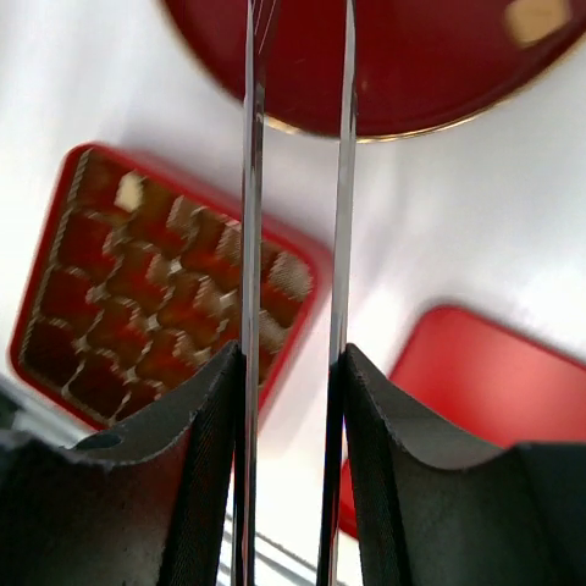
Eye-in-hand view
Which way should the red box at (131, 304) slide to reach the nearer side edge of the photo, right or left?
(A) right
(B) left
(B)
Which sideways error, right or left from the camera's view, does the glossy round-cornered red lid at (437, 60) have when the gripper is the reference?
(A) left
(B) right
(B)
